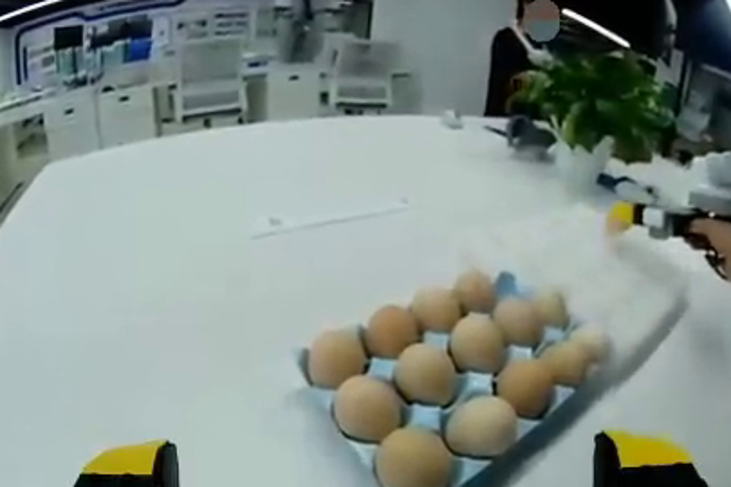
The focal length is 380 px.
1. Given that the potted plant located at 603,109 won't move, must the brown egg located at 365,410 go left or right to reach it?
right
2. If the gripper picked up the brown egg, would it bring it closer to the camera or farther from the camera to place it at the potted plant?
farther
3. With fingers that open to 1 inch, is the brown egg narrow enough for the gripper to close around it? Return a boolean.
False
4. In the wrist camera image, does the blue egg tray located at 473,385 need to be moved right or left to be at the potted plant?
right
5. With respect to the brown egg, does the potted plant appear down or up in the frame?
up
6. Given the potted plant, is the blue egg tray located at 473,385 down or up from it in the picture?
down
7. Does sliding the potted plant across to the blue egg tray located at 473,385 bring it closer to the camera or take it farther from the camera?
closer
